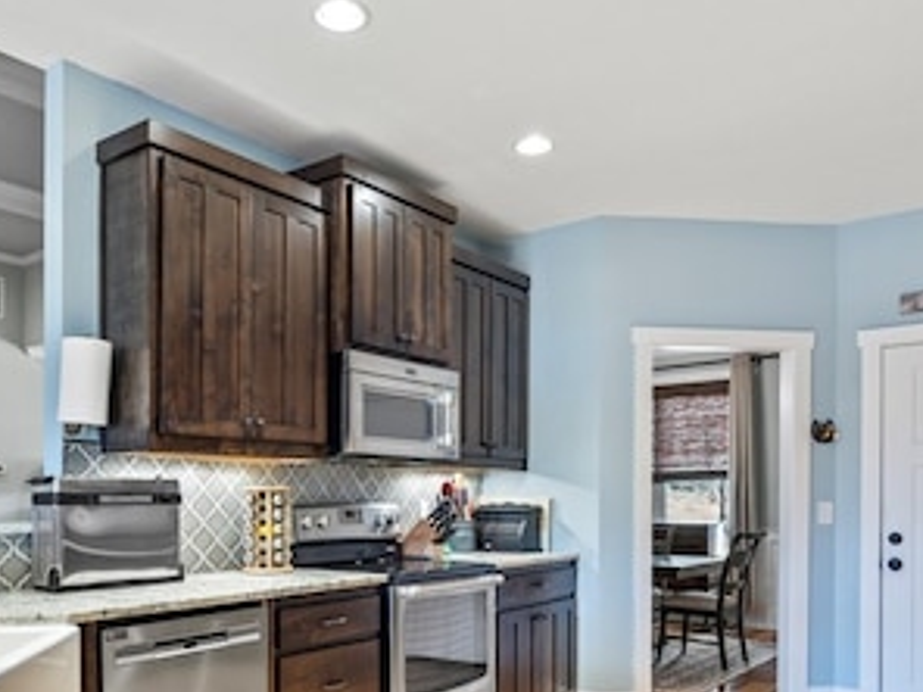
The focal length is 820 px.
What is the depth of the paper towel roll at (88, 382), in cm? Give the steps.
Opposite edges: (88, 336), (81, 427)
Real size ≈ 30.8 cm
Size in the image = √((88 − 81)² + (427 − 336)²) = 91 px
Distance from the camera = focal length × real size ÷ size in the image = 820 × 30.8 ÷ 91 = 277.5 cm
